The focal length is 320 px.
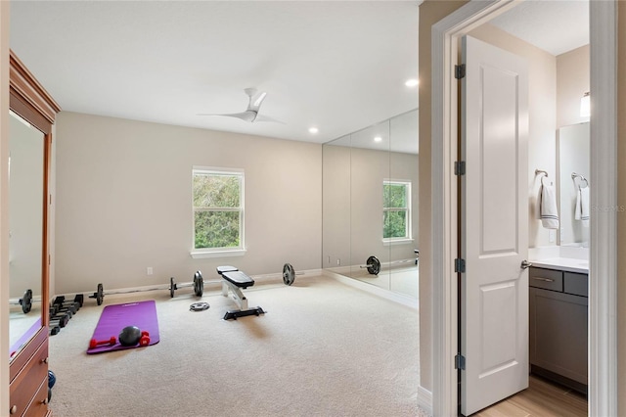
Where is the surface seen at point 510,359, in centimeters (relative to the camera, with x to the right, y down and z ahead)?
(133, 102, 215)

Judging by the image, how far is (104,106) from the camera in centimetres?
425

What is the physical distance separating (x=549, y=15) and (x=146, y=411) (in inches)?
149

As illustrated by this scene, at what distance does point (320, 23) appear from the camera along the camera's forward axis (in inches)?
95.2

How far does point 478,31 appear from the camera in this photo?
7.45 ft

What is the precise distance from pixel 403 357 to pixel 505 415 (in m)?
0.91

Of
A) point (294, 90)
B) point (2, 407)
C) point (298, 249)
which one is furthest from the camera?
point (298, 249)

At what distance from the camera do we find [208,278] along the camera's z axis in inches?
214

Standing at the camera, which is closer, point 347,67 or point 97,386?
point 97,386

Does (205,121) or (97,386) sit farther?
(205,121)

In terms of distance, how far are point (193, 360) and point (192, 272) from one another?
2757 mm

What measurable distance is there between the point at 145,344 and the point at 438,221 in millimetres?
2879

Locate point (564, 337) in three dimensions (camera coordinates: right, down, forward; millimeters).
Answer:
(1816, 927, 2305)

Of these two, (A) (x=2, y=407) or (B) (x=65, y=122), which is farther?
(B) (x=65, y=122)

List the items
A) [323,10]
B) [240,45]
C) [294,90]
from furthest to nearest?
[294,90]
[240,45]
[323,10]

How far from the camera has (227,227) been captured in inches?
223

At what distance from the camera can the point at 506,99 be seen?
2137mm

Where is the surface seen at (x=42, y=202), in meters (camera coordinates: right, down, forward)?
(-1.49, -0.03, 1.76)

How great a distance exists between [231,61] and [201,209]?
3.04m

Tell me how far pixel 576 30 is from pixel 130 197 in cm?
550

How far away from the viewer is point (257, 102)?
350 centimetres

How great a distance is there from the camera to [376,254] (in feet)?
17.0

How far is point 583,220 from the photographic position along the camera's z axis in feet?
9.05
